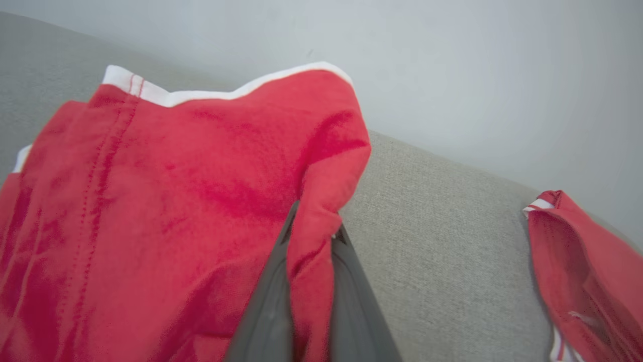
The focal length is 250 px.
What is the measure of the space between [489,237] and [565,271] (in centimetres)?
5.5

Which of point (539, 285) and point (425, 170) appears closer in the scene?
point (539, 285)

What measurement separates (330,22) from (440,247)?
0.344 m

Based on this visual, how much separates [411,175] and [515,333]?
0.145 metres

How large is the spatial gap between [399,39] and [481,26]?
10.3cm

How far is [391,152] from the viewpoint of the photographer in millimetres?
262

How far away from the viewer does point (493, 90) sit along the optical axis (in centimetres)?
34.4

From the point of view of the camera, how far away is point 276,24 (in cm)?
37.0

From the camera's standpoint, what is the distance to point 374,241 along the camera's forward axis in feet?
0.578

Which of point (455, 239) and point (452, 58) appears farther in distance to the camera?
point (452, 58)

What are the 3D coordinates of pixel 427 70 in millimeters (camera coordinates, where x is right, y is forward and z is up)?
(156, 353, 190)

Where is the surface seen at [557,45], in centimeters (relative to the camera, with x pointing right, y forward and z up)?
(29.6, 28.6, 19.4)

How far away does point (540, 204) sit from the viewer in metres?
0.221

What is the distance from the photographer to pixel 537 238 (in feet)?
0.662

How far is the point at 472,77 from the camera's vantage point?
34.1 cm

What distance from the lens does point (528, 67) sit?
31.2cm

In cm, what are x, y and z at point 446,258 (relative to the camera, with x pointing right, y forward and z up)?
(9.3, 18.0, -4.3)

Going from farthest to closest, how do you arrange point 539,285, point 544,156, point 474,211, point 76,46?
point 544,156 → point 76,46 → point 474,211 → point 539,285

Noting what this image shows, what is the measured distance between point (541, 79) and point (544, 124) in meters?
0.072

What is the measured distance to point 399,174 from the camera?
0.236 metres

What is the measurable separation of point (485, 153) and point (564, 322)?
0.324 m

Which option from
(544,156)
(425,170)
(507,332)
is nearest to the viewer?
(507,332)

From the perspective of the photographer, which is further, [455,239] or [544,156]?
[544,156]
